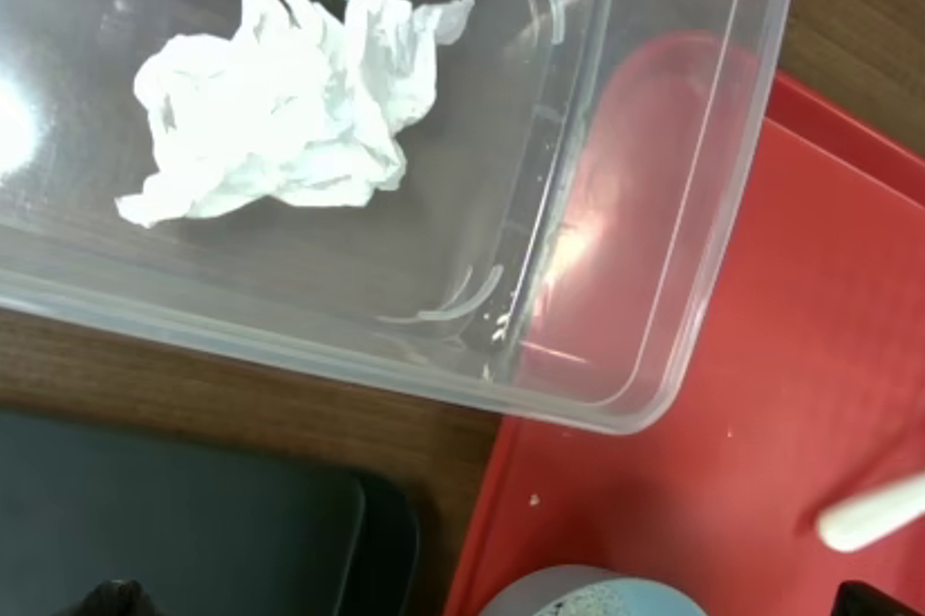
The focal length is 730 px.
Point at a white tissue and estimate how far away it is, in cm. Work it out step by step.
Location: (278, 104)
Edges: (138, 97), (427, 112)
Span in pixels = √((427 - 138)² + (112 - 97)²) = 289 px
Physical span ≈ 8.8 cm
Distance = focal length × physical span / span in pixels = 730 × 8.8 / 289 = 22.2 cm
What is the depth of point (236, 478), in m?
0.26
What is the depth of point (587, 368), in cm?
22.7
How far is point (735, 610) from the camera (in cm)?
35.8
